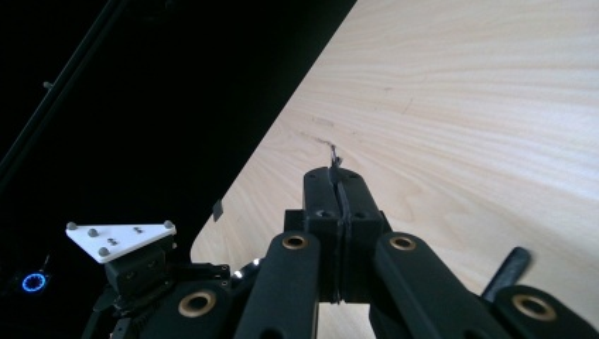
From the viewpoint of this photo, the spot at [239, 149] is 43.8 in away.
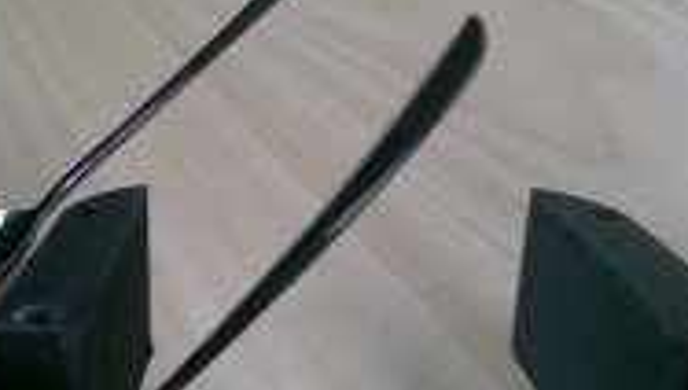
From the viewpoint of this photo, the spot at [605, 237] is 3.6 in away.
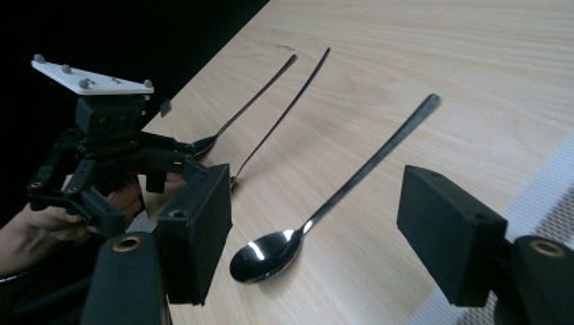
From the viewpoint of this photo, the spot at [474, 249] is 2.6 in away.
